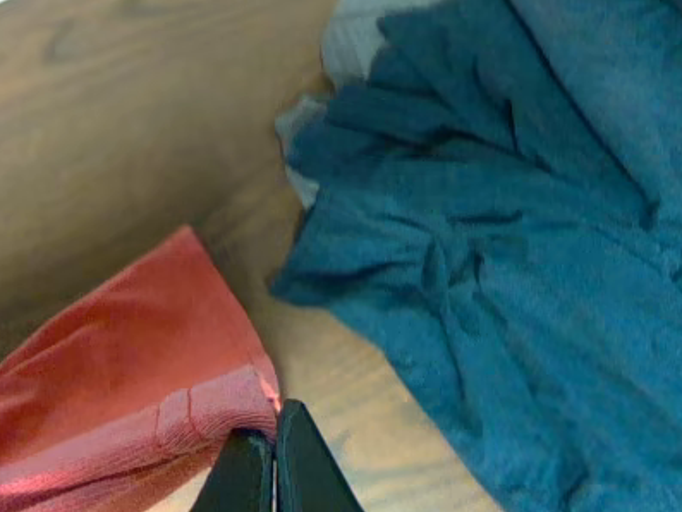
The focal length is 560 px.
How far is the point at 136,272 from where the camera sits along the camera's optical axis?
45.9 centimetres

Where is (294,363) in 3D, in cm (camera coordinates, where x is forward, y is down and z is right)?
(45.4, 8.7, -3.9)

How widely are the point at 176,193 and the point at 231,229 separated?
6.2cm

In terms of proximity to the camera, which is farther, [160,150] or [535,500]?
[160,150]

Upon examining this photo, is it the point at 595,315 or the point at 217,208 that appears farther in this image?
the point at 217,208

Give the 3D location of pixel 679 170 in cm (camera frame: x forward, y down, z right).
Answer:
(46.1, -6.6, 25.8)

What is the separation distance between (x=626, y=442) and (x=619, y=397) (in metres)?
0.028

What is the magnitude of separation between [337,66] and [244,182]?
0.134 metres

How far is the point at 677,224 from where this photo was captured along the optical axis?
1.362ft

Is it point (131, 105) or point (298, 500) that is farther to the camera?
point (131, 105)

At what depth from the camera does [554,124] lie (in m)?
0.428

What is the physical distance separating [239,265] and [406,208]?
146 millimetres

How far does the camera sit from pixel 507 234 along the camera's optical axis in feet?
1.286

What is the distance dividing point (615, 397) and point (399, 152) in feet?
0.719

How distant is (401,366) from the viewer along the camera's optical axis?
443 millimetres

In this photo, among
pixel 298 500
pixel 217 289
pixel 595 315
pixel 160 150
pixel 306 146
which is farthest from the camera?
pixel 160 150

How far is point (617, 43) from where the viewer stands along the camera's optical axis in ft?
1.553

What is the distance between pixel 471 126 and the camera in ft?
1.353

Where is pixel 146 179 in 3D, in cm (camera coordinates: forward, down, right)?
(48.7, -6.9, -17.7)

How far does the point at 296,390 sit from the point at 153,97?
0.300 m

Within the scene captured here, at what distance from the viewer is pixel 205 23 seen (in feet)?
1.722

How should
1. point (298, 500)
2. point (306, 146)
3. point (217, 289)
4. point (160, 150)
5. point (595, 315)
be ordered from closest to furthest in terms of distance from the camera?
point (298, 500), point (595, 315), point (306, 146), point (217, 289), point (160, 150)

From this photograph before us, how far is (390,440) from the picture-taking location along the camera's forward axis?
44.2 cm
